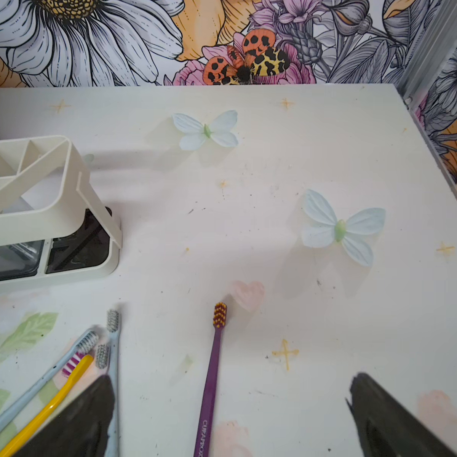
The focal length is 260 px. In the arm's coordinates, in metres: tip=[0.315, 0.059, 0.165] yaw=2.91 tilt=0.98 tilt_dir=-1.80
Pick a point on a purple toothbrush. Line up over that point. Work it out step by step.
Purple toothbrush: at (213, 376)
Spot straight below the gripper: (233, 390)
Gap right in the picture ≈ -0.019 m
Gap up in the picture ≈ 0.011 m
Picture right, in the arm's axes = (cos(yaw), sin(yaw)) = (cos(2.91), sin(2.91)) = (-0.973, 0.230)
Picture up, in the arm's axes = (-sin(yaw), cos(yaw)) = (-0.230, -0.973)
Move = gap right × picture right + gap up × picture up = -0.019 × (-0.973, 0.230) + 0.011 × (-0.230, -0.973) = (0.016, -0.015) m
New position = tip + move = (0.315, 0.059) + (0.016, -0.015) = (0.331, 0.044) m
Distance to move = √(0.016² + (-0.015)²) = 0.022 m
Lined up to begin with (within 0.02 m)? 0.022 ≥ 0.02, so no
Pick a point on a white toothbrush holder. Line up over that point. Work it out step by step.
White toothbrush holder: at (31, 221)
Spot straight below the gripper: (233, 390)
Gap right in the picture ≈ -0.156 m
Gap up in the picture ≈ 0.104 m
Picture right, in the arm's axes = (cos(yaw), sin(yaw)) = (cos(2.91), sin(2.91)) = (-0.973, 0.230)
Picture up, in the arm's axes = (-sin(yaw), cos(yaw)) = (-0.230, -0.973)
Move = gap right × picture right + gap up × picture up = -0.156 × (-0.973, 0.230) + 0.104 × (-0.230, -0.973) = (0.128, -0.137) m
New position = tip + move = (0.315, 0.059) + (0.128, -0.137) = (0.443, -0.078) m
Distance to move = √(0.128² + (-0.137)²) = 0.187 m
Lined up to begin with (within 0.02 m)? 0.187 ≥ 0.02, so no
